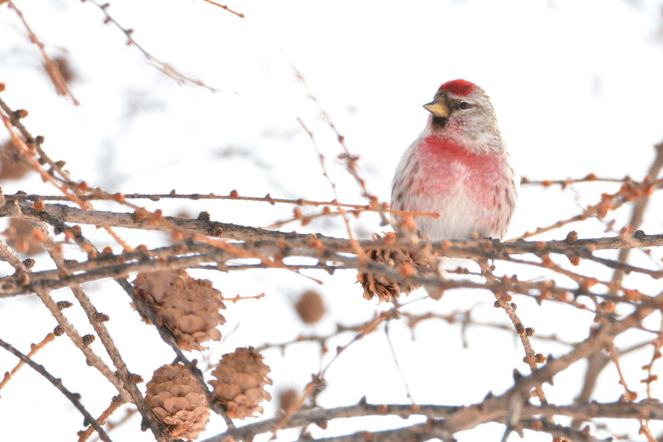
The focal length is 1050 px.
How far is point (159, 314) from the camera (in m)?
0.43
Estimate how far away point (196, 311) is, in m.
0.42
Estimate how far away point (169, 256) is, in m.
0.40
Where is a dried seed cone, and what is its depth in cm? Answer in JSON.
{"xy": [183, 305], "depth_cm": 42.4}
